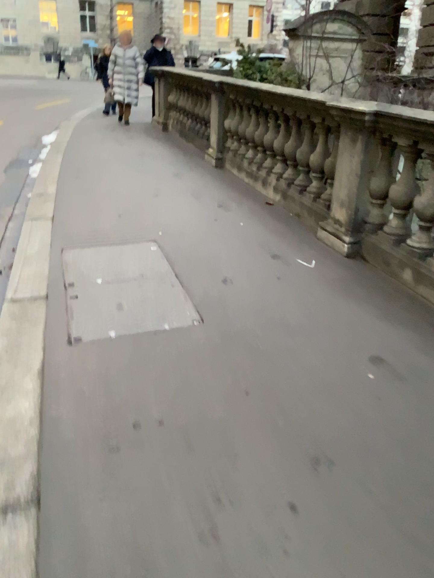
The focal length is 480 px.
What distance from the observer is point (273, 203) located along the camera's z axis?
475 centimetres

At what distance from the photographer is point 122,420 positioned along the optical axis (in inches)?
76.7

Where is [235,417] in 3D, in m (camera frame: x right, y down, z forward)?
(0.08, 0.56, 1.98)

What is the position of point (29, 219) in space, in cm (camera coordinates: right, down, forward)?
(-170, -58, 436)

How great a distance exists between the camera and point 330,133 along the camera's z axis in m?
3.91

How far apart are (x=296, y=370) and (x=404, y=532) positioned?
2.90ft

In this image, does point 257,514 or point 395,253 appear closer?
point 257,514

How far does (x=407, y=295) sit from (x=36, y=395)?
226cm

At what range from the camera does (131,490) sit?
5.39 feet

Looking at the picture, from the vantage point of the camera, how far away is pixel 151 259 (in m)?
3.49

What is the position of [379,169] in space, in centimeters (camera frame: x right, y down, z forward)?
(114, -79, 332)

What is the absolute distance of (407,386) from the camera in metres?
2.20

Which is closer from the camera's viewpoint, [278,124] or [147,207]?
[147,207]

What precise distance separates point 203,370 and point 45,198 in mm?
3320

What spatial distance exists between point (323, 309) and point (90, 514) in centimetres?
177

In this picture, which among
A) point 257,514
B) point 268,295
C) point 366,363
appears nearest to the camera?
point 257,514

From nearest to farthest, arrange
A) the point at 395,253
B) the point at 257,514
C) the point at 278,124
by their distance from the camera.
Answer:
the point at 257,514, the point at 395,253, the point at 278,124

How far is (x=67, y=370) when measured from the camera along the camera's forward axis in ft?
7.38

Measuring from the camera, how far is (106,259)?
3.47 metres

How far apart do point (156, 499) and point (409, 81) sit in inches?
139

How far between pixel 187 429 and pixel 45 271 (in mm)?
1864

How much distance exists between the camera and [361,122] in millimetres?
3318

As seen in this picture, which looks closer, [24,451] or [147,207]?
[24,451]
